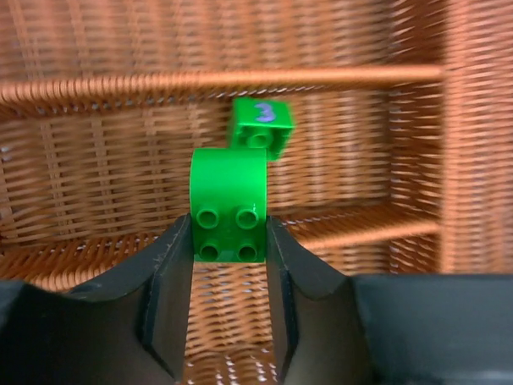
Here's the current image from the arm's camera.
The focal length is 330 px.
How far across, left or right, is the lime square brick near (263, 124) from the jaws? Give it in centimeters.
Close to 1.7cm right.
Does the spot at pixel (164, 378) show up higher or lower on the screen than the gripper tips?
In the picture, the spot at pixel (164, 378) appears lower than the gripper tips.
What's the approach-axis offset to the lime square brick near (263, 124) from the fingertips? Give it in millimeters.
Roughly 53mm ahead of the tips.
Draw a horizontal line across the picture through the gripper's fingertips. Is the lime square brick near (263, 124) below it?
No.
